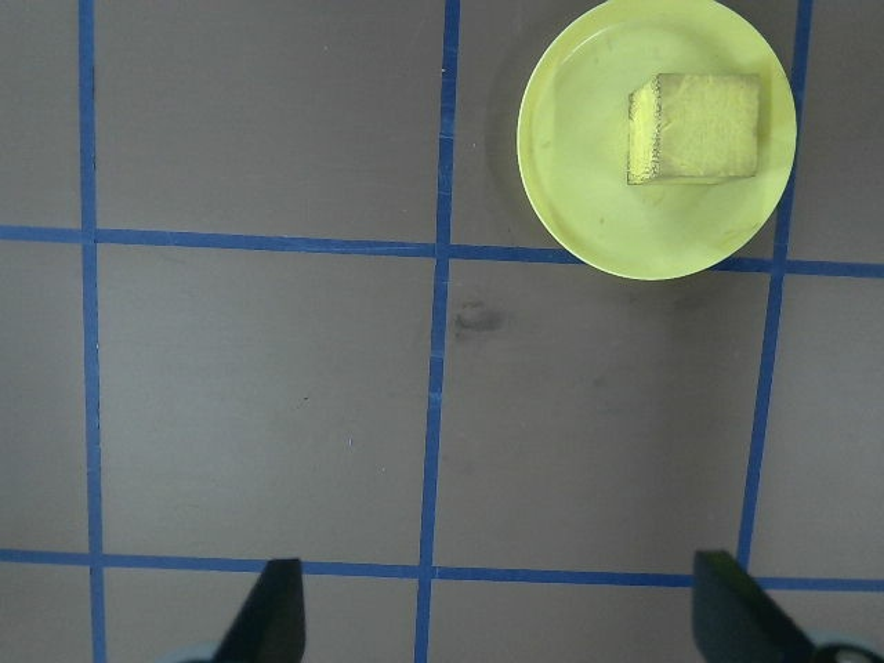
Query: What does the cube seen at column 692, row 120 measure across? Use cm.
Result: Approx. 7.8 centimetres.
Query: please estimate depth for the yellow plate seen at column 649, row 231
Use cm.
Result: Approx. 44.3 centimetres.
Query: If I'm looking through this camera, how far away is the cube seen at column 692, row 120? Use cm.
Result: Approx. 38.3 centimetres.
